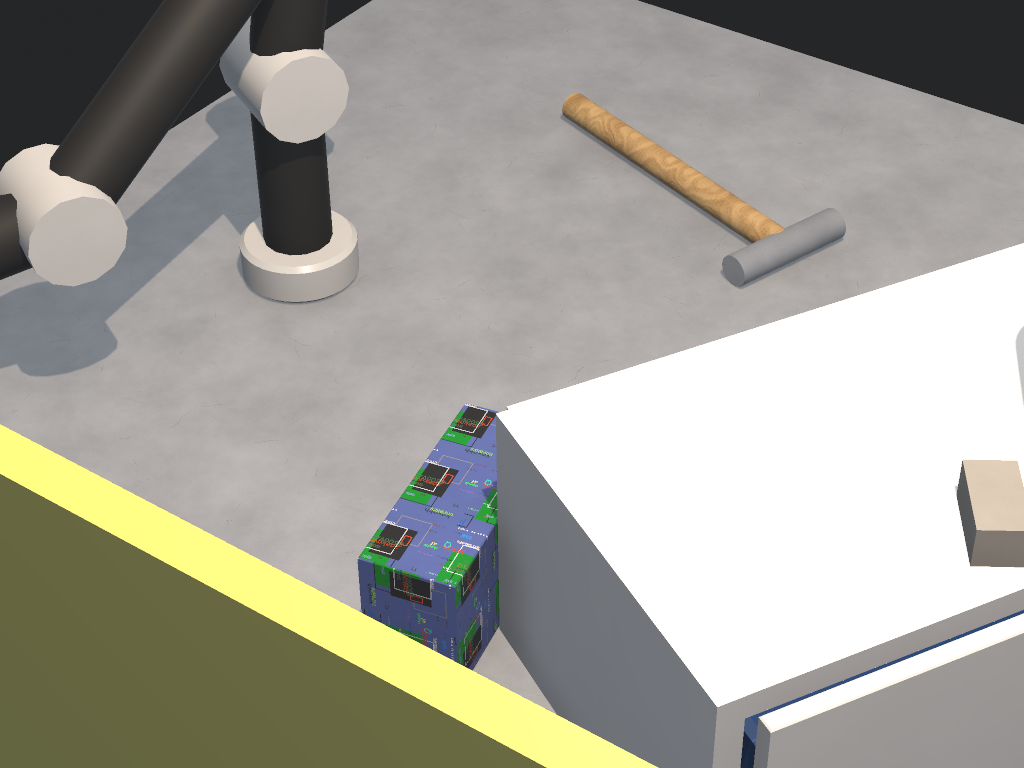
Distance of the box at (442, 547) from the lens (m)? about 1.25 metres
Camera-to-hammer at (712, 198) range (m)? about 1.67 metres
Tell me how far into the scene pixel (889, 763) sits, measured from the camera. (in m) about 1.11 metres
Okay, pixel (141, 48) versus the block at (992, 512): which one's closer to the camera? the block at (992, 512)
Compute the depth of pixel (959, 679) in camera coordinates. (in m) about 1.09 metres
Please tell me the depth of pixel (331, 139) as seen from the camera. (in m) about 1.79 metres
